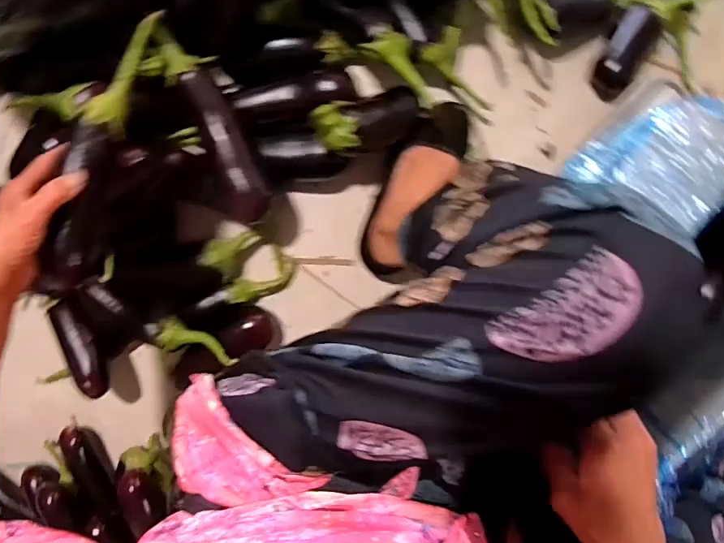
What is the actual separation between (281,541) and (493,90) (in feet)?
1.90

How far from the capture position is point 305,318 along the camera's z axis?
26.04 inches

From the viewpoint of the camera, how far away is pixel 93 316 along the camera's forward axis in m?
0.60

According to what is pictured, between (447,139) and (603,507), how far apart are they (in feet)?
1.52

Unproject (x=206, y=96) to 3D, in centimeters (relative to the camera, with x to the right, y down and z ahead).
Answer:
(-17.0, -20.3, 52.4)

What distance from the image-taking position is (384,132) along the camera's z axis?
1.820 feet

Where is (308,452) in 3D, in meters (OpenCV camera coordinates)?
(-0.036, 0.124, 0.327)

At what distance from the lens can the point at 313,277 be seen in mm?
662

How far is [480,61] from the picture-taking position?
0.61 m

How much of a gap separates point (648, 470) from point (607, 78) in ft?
1.68

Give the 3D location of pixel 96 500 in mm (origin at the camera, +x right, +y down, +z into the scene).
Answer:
(-433, 375, 674)

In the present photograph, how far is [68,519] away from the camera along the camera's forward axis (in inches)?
25.20

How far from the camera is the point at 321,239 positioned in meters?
0.64

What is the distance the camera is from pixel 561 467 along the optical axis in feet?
0.98

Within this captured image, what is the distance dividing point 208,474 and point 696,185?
45.9 centimetres

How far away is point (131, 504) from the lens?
61.8 cm
